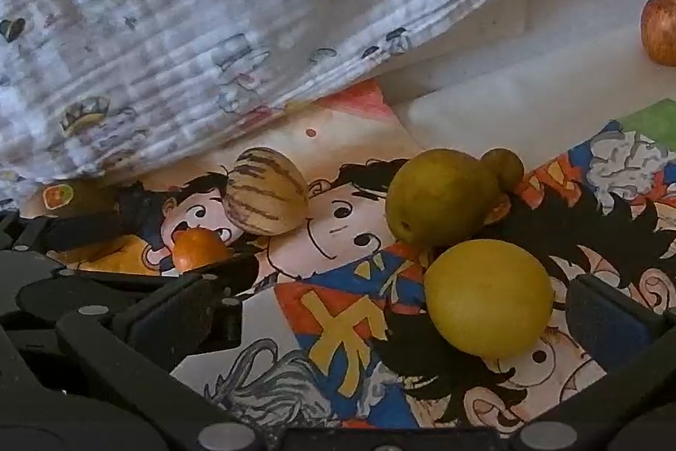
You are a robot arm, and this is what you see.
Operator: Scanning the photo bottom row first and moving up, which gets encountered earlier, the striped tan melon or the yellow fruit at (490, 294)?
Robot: the yellow fruit
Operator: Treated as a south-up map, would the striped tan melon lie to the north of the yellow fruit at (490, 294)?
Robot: no
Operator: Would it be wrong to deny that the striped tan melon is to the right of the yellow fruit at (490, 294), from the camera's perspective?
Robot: no
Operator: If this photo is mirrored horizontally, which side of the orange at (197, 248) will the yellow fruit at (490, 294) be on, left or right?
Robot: left
